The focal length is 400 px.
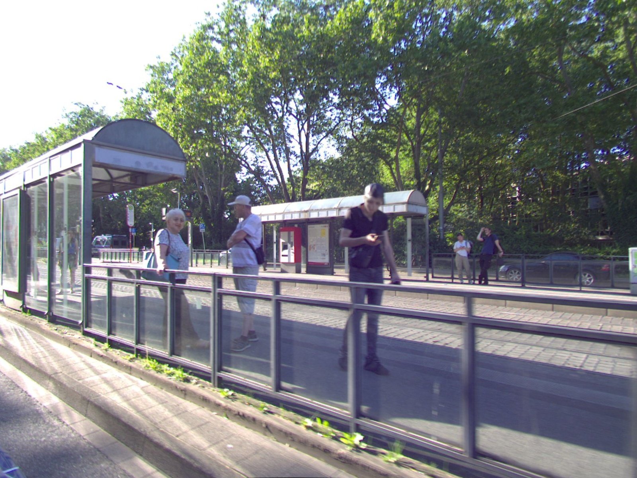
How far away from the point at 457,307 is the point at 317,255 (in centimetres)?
2194

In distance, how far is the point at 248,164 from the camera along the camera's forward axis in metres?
31.3

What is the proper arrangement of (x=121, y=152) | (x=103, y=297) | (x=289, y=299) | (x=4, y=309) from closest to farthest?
1. (x=121, y=152)
2. (x=4, y=309)
3. (x=103, y=297)
4. (x=289, y=299)

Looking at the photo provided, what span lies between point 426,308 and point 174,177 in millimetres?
6474

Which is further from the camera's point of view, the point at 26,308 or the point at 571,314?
the point at 571,314

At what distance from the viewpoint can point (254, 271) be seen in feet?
15.4

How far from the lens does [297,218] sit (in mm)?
15868

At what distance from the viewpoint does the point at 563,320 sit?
27.4 ft

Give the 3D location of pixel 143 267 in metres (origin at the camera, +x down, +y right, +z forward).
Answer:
(0.30, -1.91, 4.21)

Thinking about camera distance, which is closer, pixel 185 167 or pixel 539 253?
pixel 185 167

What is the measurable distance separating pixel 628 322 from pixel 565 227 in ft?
62.5

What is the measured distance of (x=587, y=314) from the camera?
907 centimetres

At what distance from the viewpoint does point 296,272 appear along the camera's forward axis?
1738 cm

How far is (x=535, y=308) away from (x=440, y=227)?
726 inches

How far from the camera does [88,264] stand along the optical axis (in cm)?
505

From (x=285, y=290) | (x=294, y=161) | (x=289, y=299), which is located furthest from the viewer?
(x=294, y=161)

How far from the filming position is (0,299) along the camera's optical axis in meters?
7.68

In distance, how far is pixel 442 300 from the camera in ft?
36.2

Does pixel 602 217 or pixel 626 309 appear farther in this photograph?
pixel 602 217

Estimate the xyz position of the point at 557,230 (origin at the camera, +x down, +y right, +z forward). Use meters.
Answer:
(-0.51, 14.74, 25.55)

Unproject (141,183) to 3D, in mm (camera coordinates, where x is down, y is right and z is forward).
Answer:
(-1008, -3343, 7286)

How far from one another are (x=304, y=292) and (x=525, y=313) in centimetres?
654

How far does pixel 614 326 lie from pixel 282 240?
40.6ft
